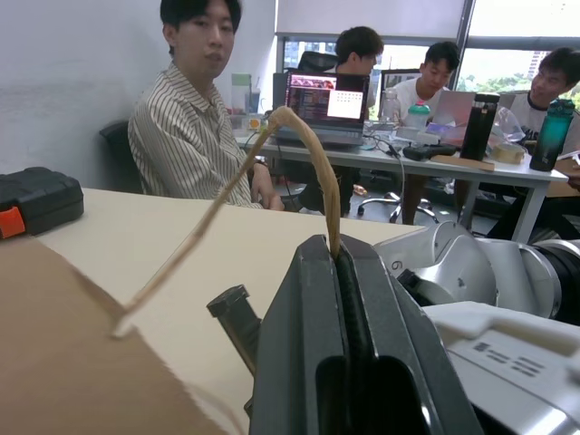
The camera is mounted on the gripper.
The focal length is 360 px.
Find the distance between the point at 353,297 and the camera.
0.069 m.
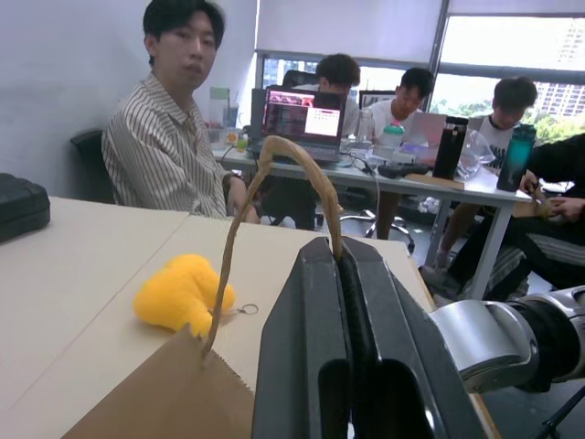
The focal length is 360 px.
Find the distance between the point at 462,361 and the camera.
0.252 m.
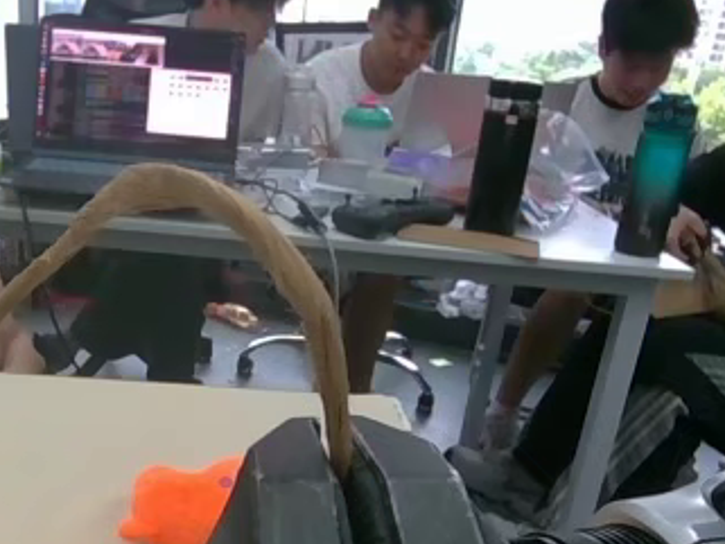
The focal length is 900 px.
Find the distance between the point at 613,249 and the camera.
1.349 m.
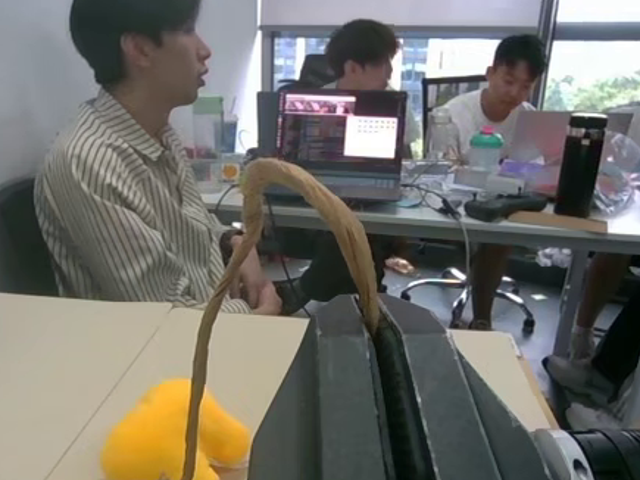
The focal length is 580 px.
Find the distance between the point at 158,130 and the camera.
1.160 m.
